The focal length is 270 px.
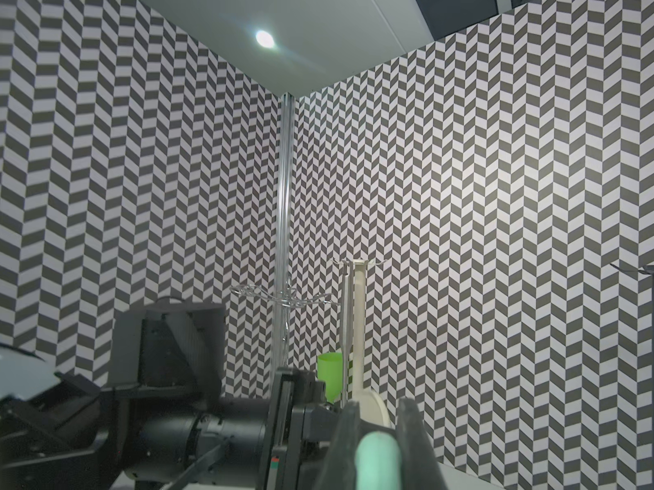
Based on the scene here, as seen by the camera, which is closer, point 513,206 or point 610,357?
point 610,357

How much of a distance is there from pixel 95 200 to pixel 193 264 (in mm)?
223

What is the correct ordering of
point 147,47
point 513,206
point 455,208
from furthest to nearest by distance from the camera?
point 147,47 > point 455,208 > point 513,206

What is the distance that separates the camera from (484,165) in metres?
0.558

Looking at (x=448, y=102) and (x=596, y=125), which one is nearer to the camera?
(x=596, y=125)

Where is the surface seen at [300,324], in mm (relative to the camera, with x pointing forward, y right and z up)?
(854, -76, -231)

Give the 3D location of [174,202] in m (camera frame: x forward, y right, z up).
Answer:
(0.715, -0.364, 0.094)

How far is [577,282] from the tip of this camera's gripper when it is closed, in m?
0.556

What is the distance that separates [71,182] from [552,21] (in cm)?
97.7

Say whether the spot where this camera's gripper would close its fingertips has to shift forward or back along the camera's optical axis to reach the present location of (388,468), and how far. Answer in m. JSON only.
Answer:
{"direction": "back", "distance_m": 0.031}

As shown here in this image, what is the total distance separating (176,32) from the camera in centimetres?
73.4

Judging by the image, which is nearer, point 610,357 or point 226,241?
point 610,357

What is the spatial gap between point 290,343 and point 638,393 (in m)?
0.788

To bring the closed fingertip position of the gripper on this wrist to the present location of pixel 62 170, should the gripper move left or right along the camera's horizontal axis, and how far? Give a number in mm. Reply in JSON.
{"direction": "left", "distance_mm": 501}

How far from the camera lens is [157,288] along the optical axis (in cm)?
68.0

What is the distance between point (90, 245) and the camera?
1.981 feet

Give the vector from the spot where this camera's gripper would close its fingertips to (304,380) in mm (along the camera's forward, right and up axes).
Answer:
(128, -29, -48)

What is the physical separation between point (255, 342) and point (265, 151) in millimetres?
563

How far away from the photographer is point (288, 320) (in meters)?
0.882

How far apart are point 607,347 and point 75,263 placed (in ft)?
3.196

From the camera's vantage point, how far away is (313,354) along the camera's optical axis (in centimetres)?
80.7

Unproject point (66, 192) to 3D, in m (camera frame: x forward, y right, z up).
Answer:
(0.583, -0.486, 0.091)

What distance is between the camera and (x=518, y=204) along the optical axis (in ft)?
1.674

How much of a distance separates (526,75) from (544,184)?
8.55 inches

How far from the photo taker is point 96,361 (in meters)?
0.602

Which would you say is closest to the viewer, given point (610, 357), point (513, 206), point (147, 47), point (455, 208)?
point (610, 357)

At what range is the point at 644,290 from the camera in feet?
1.252
